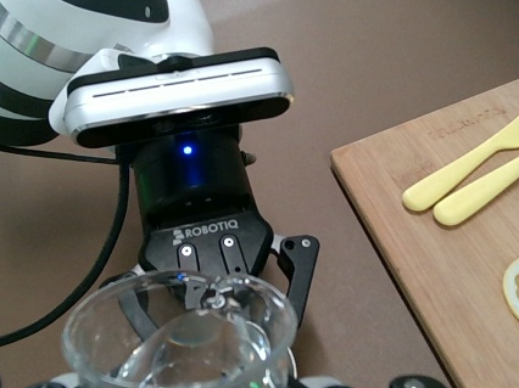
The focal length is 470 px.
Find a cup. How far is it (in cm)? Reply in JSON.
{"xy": [179, 356], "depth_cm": 13.9}
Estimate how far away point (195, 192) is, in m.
0.266
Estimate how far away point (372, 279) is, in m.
0.360
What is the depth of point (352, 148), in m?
0.415
